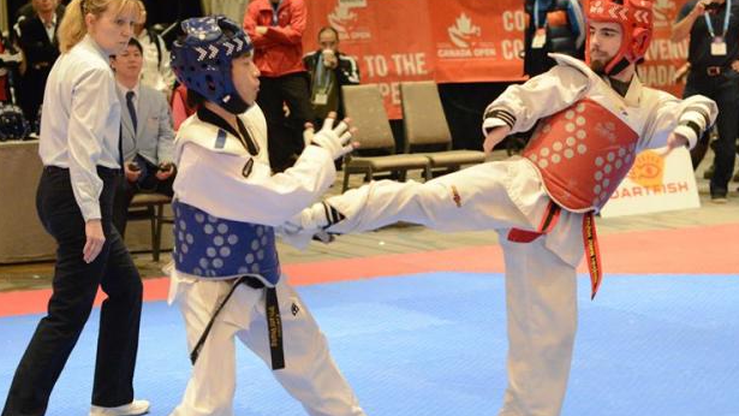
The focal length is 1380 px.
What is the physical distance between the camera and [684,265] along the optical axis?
889cm

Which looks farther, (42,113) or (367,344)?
(367,344)

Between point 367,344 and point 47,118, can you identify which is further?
point 367,344

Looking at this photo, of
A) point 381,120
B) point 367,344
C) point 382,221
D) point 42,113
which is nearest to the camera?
point 382,221

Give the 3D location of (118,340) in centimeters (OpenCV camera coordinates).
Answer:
(-101, 53, 558)

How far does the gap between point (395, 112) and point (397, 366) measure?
24.1 feet

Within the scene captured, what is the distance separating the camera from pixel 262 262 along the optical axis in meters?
4.25

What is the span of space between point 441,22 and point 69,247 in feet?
30.1

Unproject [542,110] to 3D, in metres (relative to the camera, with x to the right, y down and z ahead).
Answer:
(0.60, -0.34, 4.75)

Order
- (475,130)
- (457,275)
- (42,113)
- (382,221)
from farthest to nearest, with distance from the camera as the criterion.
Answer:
(475,130)
(457,275)
(42,113)
(382,221)

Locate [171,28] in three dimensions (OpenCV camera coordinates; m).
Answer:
(-1.94, -1.76, 13.53)

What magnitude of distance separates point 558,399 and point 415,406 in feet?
3.55

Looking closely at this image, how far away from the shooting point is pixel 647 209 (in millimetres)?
10950

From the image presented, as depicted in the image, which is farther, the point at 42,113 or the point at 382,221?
the point at 42,113

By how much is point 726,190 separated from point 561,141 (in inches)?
283

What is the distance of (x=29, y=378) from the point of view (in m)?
5.17

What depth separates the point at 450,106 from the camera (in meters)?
14.1

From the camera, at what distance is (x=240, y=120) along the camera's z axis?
14.2 ft

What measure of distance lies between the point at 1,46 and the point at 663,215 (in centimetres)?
552

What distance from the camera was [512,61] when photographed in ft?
47.1

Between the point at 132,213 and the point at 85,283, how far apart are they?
452 centimetres

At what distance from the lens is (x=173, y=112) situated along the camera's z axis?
8.56 m

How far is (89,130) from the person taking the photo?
4977 millimetres
